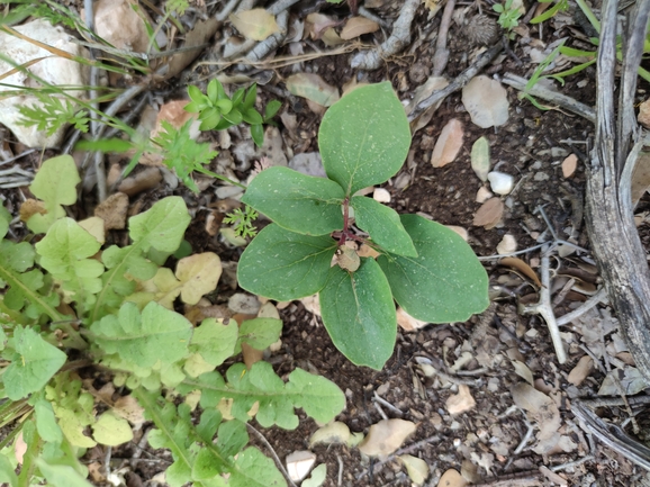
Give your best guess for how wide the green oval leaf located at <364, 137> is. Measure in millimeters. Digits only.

45

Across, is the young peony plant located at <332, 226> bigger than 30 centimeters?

No.

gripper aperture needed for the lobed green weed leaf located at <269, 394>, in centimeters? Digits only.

3.8

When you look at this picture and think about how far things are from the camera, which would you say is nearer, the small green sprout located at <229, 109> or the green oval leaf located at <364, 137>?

green oval leaf

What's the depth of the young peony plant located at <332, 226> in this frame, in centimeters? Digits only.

34.6

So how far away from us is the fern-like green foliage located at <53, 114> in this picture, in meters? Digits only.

0.394

